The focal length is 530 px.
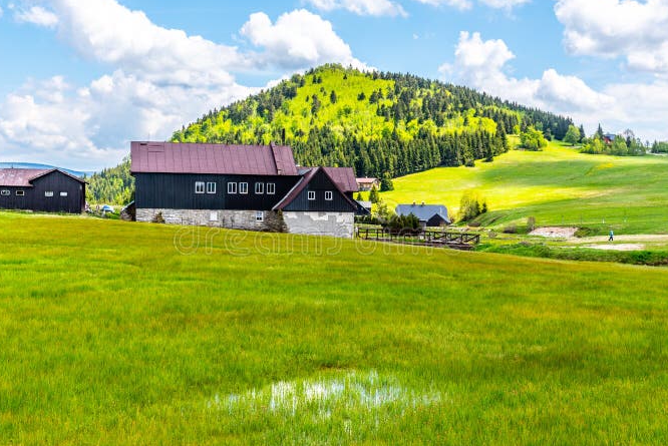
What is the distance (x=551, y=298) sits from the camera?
1910cm

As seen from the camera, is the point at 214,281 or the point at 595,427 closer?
the point at 595,427

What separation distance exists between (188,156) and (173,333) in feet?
214

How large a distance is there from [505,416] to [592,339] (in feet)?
20.8

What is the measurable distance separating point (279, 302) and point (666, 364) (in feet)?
32.0

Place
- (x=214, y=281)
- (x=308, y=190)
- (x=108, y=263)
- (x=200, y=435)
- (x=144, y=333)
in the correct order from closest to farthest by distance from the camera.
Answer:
(x=200, y=435)
(x=144, y=333)
(x=214, y=281)
(x=108, y=263)
(x=308, y=190)

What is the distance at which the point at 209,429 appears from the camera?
669 cm

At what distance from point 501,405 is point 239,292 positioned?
11.2m

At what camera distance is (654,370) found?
10.1m

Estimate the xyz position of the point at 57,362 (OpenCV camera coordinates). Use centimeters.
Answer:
(-483, 244, 918)

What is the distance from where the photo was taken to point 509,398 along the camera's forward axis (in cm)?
818

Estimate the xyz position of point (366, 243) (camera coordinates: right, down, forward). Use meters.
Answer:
(3.07, 1.91, 50.46)

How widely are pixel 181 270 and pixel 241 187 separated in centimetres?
5123

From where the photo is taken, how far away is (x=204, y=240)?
4605cm

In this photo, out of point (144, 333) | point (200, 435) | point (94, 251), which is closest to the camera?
point (200, 435)

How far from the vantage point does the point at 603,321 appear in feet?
48.8

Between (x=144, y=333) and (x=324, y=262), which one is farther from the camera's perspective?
(x=324, y=262)

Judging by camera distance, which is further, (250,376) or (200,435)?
(250,376)

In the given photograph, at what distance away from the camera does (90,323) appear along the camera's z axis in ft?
39.8

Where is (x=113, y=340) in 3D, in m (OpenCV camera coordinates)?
(-4.54, 2.42, 10.84)

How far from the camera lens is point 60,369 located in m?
8.77

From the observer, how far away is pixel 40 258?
24.0 metres

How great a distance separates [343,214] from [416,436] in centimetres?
6343
